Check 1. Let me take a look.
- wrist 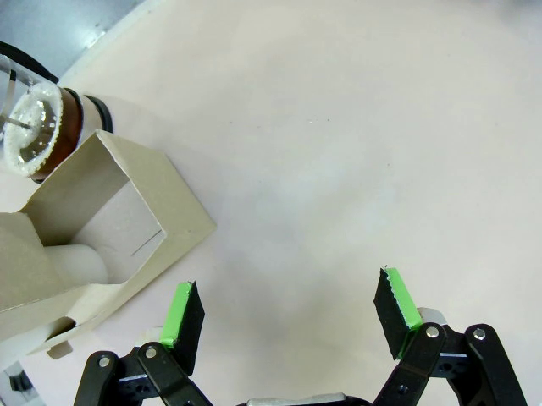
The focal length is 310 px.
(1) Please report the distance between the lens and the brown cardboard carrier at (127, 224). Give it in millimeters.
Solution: 262
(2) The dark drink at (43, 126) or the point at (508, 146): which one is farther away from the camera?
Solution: point at (508, 146)
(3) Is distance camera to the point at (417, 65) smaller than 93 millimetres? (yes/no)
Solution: No
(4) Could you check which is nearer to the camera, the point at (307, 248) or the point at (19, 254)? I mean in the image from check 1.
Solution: point at (19, 254)
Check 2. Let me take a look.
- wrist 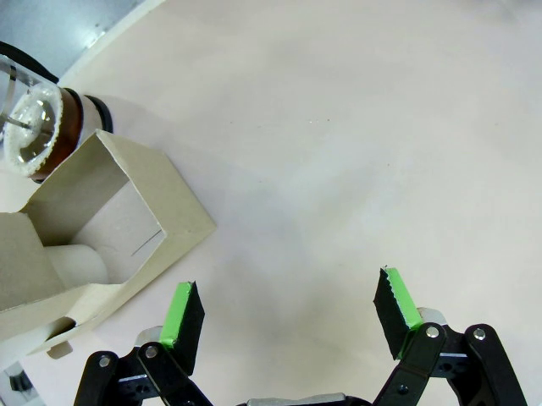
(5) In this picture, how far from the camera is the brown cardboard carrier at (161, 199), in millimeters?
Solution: 186
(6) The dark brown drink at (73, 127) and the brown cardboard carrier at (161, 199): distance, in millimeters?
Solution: 110
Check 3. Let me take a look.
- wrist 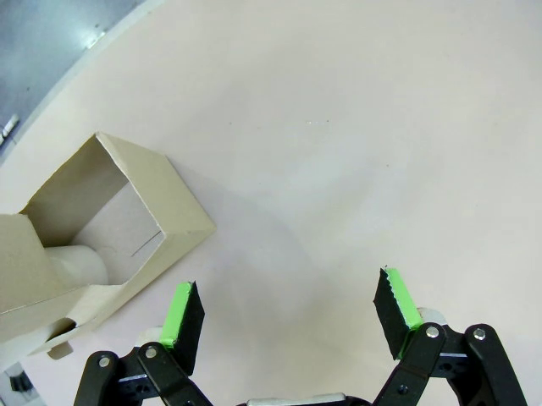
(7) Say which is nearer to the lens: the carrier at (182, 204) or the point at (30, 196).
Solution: carrier at (182, 204)
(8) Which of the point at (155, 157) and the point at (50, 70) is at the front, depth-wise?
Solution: point at (155, 157)
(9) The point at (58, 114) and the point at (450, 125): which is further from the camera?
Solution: point at (58, 114)
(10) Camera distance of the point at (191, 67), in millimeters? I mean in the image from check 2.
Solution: 261
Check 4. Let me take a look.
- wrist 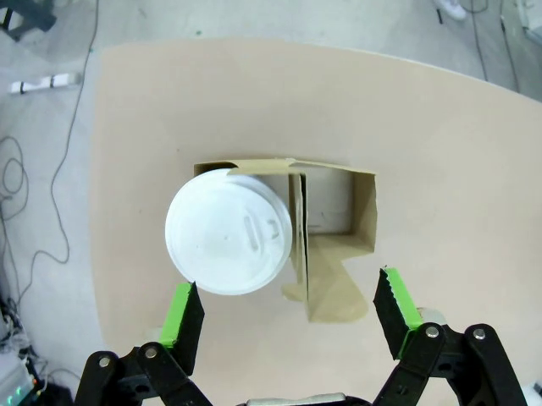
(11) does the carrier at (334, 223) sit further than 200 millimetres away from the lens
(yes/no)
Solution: Yes
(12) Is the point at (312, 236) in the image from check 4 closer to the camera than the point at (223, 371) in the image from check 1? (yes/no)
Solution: No
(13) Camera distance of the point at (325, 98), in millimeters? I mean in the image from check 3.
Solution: 242
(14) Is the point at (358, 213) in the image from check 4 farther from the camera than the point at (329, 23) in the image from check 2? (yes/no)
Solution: Yes
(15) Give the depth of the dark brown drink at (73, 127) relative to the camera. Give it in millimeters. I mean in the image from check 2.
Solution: 207
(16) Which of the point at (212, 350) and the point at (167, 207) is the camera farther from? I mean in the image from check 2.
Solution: point at (212, 350)
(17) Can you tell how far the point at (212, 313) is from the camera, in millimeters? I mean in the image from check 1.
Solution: 247
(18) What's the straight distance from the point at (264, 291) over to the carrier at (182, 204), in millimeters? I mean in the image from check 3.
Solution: 95
